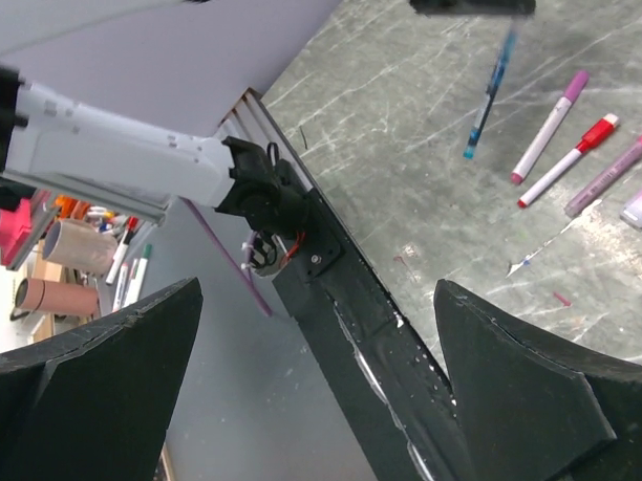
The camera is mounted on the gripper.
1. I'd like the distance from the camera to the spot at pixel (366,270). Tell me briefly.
492mm from the camera.
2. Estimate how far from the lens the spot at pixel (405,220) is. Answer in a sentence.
It's about 479mm away.
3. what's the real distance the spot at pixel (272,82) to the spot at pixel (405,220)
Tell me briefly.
Estimated: 423mm.
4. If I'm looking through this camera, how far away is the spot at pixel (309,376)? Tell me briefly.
Estimated at 502mm.
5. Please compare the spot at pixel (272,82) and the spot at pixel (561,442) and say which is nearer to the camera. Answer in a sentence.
The spot at pixel (561,442) is nearer the lens.
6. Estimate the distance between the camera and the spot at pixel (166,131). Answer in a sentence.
The camera is 418mm from the spot at pixel (166,131).
